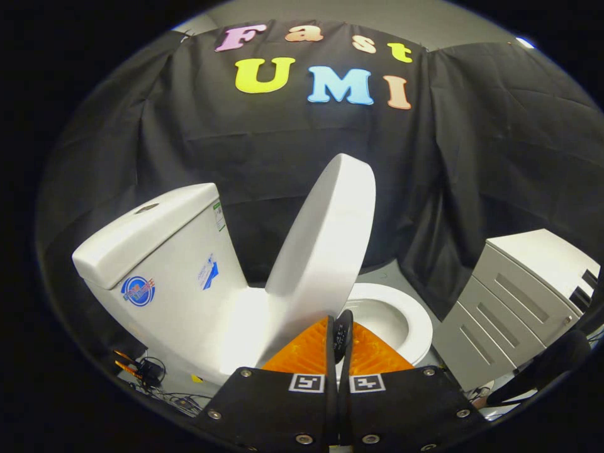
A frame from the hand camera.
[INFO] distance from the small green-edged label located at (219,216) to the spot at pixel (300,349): 41.9 cm
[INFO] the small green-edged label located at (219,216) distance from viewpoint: 45.3 cm
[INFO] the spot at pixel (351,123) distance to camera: 97.4 cm
